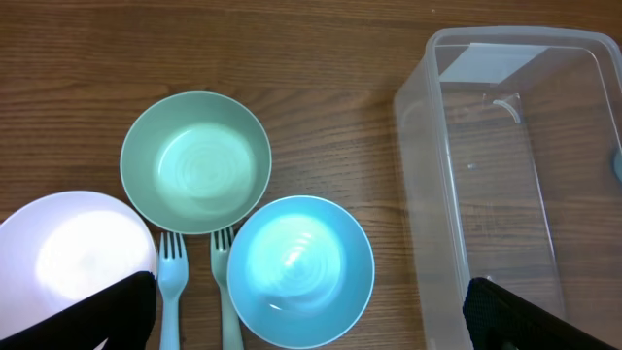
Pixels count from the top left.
Q: Checking: how far is the green cup seen at (197, 155) from my camera right now in mm? Format: JSON
A: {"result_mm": 301}
Q: The green cup seen at (197, 155) — how wide is it in reality in mm? Format: JSON
A: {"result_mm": 119}
Q: Distance of the blue cup seen at (301, 258) from the lens in mm? Format: JSON
A: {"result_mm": 298}
